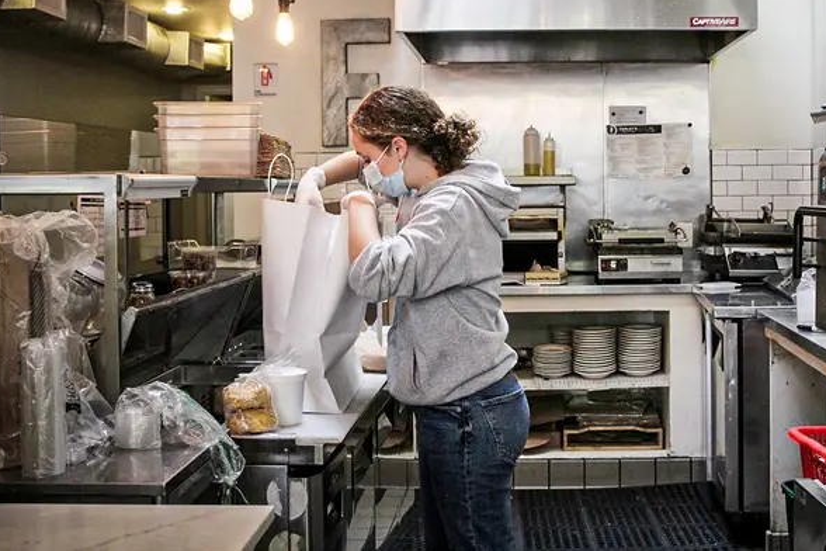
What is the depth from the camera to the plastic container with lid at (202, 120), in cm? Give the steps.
Edge pixels: (156, 120), (261, 121)
Real span across the view ~ 32.8 cm
Span in pixels = sqrt((261 - 156)**2 + (121 - 120)**2) = 105 px
Focal length ~ 900 px
Distance = focal length * real span / span in pixels = 900 * 32.8 / 105 = 281.1 cm
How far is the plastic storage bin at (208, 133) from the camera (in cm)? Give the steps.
Edge pixels: (158, 133), (259, 133)
Real span across the view ~ 31.8 cm
Span in pixels = 259 - 158 = 101 px
Distance = focal length * real span / span in pixels = 900 * 31.8 / 101 = 283.4 cm
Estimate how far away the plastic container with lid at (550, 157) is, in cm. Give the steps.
Edge pixels: (549, 133), (549, 176)
Real span across the view ~ 23.8 cm
Span in pixels = 176 - 133 = 43 px
Distance = focal length * real span / span in pixels = 900 * 23.8 / 43 = 498.1 cm
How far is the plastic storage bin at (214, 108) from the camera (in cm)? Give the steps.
Edge pixels: (155, 108), (261, 108)
Real span across the view ~ 33.4 cm
Span in pixels = 261 - 155 = 106 px
Distance = focal length * real span / span in pixels = 900 * 33.4 / 106 = 283.6 cm
